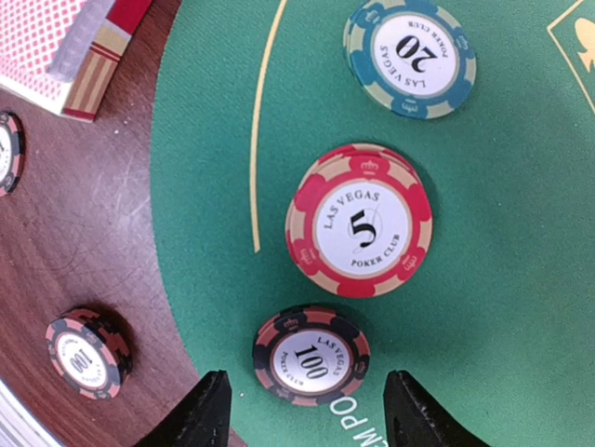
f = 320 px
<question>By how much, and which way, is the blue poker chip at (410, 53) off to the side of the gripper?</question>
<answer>2.9 cm right</answer>
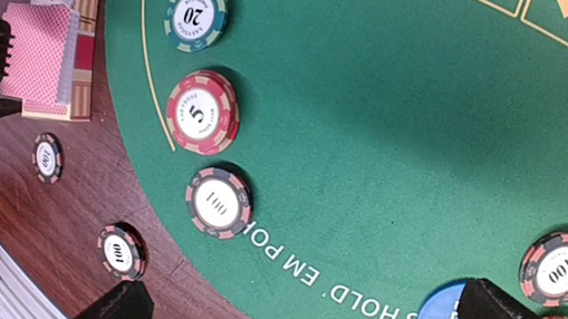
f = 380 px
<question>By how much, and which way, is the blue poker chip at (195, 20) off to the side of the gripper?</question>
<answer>5.8 cm left</answer>
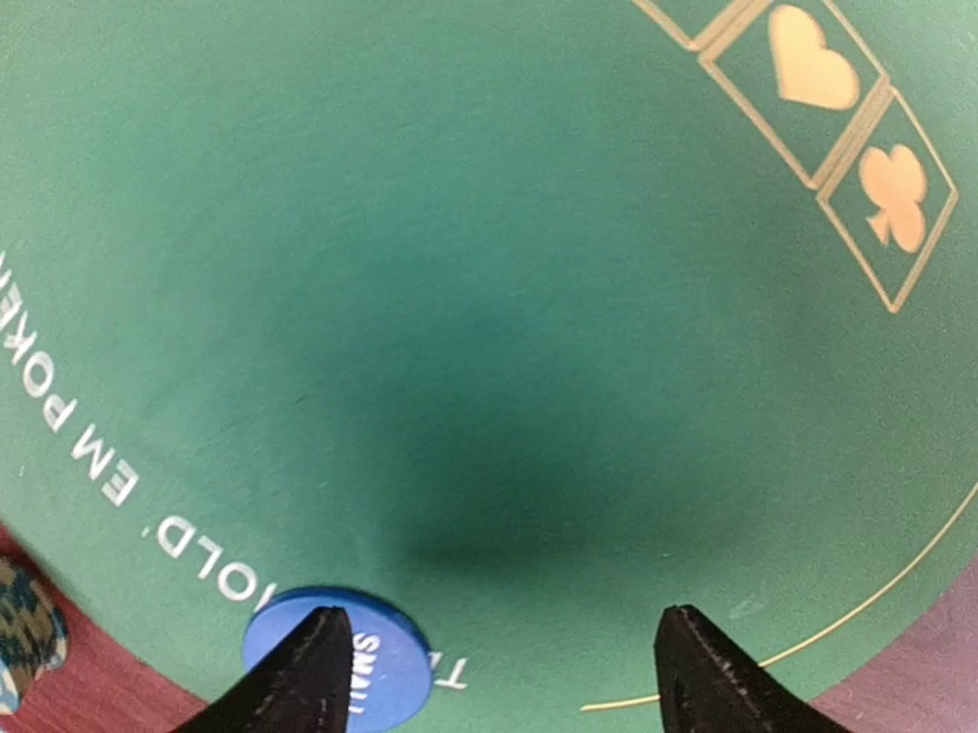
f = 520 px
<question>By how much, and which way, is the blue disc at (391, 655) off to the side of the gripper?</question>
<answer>2.7 cm left</answer>
